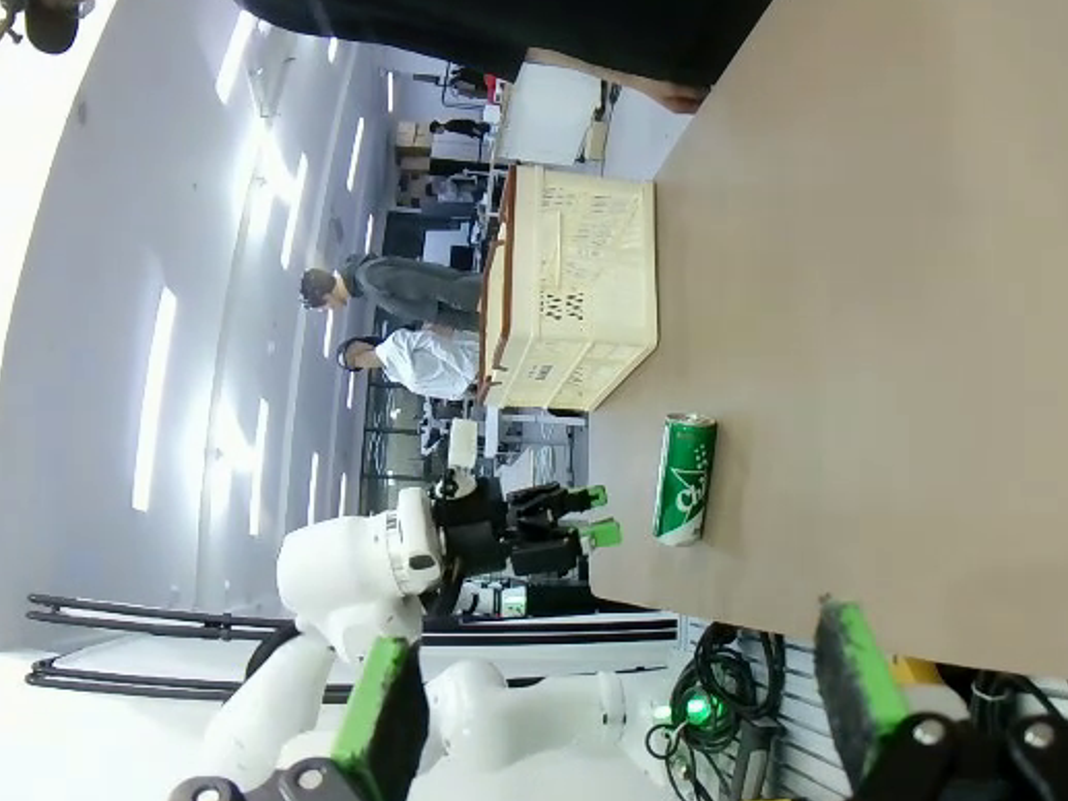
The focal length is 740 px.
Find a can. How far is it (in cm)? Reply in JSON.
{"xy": [684, 479], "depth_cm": 77.4}
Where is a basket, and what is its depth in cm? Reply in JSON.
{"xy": [579, 290], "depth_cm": 94.1}
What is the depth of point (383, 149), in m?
5.785
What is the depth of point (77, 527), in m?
2.563
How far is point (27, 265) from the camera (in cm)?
214.8
